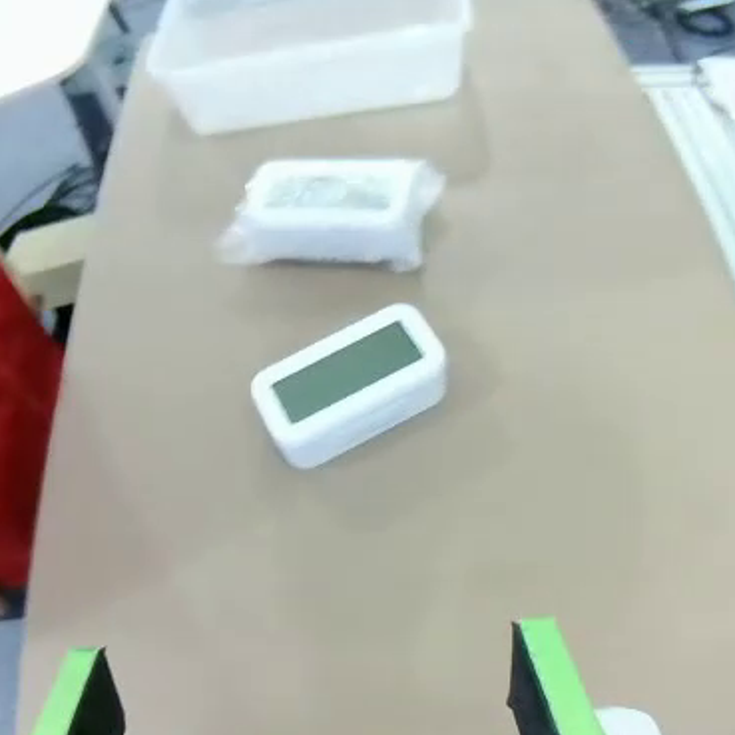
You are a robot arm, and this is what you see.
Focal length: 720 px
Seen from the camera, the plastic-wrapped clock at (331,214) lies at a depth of 58 centimeters.
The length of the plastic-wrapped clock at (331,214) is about 16 centimeters.
